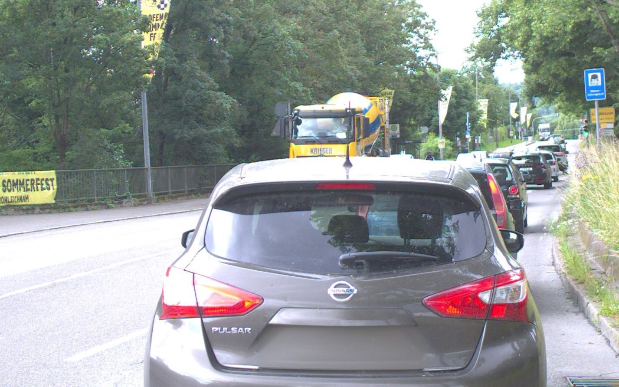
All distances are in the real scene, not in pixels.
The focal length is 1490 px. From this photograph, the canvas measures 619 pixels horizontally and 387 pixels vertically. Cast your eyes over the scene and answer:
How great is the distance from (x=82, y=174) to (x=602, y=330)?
113 ft

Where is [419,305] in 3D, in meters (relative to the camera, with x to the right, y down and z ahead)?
(0.45, 0.45, 6.09)

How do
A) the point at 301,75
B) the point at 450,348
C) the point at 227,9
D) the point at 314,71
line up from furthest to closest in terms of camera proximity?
the point at 314,71
the point at 301,75
the point at 227,9
the point at 450,348

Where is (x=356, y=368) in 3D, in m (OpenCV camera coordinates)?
(0.19, 0.71, 6.03)

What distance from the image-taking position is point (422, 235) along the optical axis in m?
6.18

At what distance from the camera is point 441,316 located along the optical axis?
6069mm

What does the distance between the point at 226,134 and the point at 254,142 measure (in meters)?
10.5

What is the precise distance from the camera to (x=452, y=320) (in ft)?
19.8

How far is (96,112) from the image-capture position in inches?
1813

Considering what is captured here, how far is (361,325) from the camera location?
5.96 meters

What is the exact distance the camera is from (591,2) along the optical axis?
152 ft

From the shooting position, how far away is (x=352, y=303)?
6039mm

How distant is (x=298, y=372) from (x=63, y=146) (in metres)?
42.3

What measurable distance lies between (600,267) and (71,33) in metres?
30.3

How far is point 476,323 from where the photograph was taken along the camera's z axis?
6116mm

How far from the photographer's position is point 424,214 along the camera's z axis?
6.30 meters

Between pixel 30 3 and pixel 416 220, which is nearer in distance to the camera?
pixel 416 220

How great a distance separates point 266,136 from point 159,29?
2316 centimetres

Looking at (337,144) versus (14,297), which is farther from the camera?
(337,144)

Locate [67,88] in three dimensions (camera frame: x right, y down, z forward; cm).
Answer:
(-745, -320, 4574)

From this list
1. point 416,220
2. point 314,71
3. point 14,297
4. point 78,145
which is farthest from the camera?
point 314,71

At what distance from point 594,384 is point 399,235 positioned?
4.49m

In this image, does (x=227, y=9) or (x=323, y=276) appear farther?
(x=227, y=9)
